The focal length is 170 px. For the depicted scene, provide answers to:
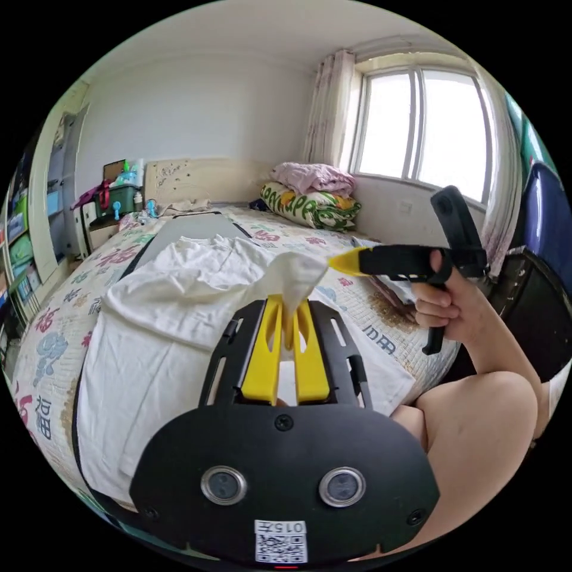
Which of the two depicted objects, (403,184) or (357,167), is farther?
(357,167)

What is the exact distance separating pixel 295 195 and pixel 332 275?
1.25 metres

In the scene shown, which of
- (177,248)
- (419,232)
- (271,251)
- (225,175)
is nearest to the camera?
(177,248)

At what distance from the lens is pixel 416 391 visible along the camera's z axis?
293mm

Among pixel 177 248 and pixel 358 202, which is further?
pixel 358 202

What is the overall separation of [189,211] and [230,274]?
1.76 m

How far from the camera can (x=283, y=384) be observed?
0.25 metres

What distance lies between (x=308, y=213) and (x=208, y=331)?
1.37 m

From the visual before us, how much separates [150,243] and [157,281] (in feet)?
1.71

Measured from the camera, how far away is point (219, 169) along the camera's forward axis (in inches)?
74.87

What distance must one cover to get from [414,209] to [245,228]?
1.43 meters

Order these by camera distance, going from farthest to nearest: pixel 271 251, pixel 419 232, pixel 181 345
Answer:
pixel 419 232 → pixel 271 251 → pixel 181 345

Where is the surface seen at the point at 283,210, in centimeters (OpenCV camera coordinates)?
(-5.7, -87.6, 164.6)

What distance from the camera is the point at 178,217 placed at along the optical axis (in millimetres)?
1329

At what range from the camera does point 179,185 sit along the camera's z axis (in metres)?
1.74

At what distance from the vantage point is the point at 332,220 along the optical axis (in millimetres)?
1513

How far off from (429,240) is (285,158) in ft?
7.92

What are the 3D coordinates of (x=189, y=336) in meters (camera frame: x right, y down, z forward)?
(-0.197, 0.086, 0.289)

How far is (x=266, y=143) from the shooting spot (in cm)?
196.3

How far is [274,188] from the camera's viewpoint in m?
1.84

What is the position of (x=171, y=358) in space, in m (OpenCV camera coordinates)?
(-0.211, 0.118, 0.243)

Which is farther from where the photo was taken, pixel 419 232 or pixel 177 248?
pixel 419 232

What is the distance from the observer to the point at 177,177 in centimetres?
168.0
